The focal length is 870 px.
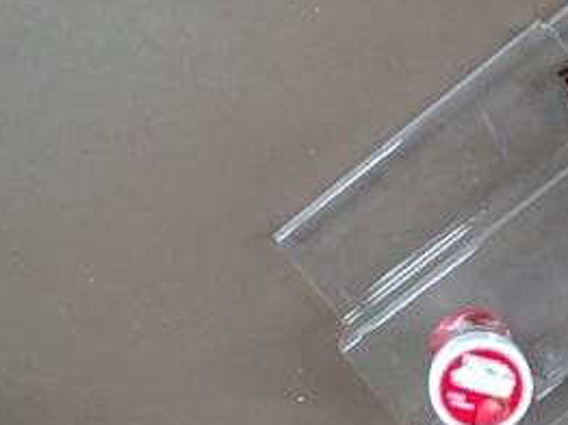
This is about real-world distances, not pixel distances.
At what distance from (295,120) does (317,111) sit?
16mm

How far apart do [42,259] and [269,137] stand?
0.182 metres

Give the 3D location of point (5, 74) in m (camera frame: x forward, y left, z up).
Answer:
(0.623, 0.182, 0.090)

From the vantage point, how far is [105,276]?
2.061 ft

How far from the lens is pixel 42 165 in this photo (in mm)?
627

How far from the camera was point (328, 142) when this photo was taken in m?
0.595

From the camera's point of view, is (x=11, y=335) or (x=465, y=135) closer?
(x=465, y=135)

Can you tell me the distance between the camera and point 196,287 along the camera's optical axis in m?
0.619

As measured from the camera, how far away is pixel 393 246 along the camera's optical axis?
23.39 inches

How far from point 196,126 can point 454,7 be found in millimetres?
191

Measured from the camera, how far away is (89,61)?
2.011 feet

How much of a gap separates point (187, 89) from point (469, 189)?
7.92 inches

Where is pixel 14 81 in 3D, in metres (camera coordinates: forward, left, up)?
(0.622, 0.176, 0.085)

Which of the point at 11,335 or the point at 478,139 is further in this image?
the point at 11,335

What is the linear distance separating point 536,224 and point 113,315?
11.95 inches

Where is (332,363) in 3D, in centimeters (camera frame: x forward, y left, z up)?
(61.3, -3.5, -10.8)

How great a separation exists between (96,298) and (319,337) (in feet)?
0.522

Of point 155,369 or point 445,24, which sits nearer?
point 445,24

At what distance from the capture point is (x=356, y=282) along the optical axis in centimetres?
59.9

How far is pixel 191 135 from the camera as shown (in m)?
0.608

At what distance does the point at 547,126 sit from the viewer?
1.875ft
